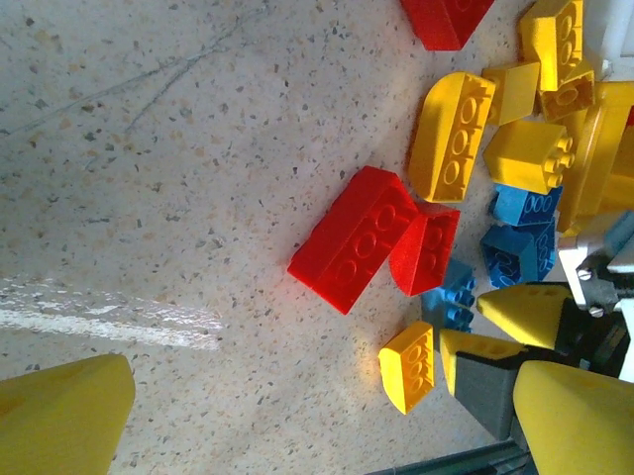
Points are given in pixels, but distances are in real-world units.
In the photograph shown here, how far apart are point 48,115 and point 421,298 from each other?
0.755 feet

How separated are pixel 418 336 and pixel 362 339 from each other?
36 mm

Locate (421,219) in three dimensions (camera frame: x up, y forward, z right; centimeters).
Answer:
(0.9, 20.0, 5.4)

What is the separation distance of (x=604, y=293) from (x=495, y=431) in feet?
0.34

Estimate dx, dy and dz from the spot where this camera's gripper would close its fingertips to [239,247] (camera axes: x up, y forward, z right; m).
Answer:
(0.030, 0.069, -0.034)

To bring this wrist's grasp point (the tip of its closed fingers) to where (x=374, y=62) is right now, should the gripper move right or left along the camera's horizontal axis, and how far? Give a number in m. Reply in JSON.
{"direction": "right", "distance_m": 0.025}

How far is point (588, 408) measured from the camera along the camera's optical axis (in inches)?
2.69

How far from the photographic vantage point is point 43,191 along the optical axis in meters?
0.11

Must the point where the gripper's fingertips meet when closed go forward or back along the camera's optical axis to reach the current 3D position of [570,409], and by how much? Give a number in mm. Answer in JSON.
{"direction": "back", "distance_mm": 19}

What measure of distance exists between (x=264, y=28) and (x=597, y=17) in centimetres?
25.4

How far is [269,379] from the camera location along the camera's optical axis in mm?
202

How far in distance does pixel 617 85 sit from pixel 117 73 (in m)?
0.31

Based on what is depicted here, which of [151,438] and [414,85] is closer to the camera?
[151,438]

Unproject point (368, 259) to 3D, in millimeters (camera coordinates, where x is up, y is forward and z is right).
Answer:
(-11, 183, 24)

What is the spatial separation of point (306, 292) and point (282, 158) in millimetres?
71

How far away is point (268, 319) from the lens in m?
0.19

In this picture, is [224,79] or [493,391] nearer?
[224,79]

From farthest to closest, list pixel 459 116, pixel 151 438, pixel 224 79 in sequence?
pixel 459 116 > pixel 151 438 > pixel 224 79

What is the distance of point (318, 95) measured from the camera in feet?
0.53

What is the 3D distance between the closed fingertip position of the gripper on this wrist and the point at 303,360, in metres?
0.13

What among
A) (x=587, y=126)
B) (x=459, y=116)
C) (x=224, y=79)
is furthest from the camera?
(x=587, y=126)

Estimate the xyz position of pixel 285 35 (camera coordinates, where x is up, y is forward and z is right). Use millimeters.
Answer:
(75, 143, -12)

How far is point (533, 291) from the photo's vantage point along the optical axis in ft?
0.88

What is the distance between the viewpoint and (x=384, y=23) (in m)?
0.17

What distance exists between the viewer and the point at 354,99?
17.3cm

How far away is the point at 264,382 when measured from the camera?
200mm

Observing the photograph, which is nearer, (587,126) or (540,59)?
(540,59)
